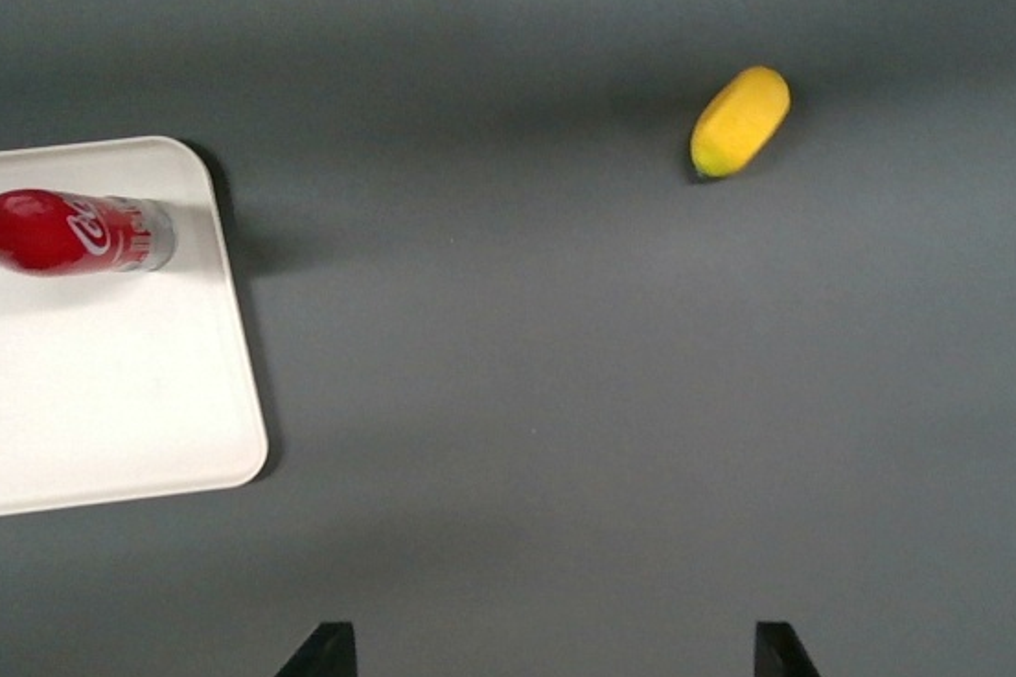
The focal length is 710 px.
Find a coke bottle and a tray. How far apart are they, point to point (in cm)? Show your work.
Coke bottle: pixel (78, 232), depth ≈ 41.9 cm
Tray: pixel (124, 396), depth ≈ 54.8 cm
Gap across the image ≈ 11.4 cm
Depth gap = 54.8 - 41.9 = 12.9 cm
Distance = sqrt(gap across the image^2 + depth gap^2) = sqrt(11.4^2 + 12.9^2) = 17.2 cm
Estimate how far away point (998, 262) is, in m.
0.571
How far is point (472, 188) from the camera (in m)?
0.534
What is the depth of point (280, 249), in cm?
53.4
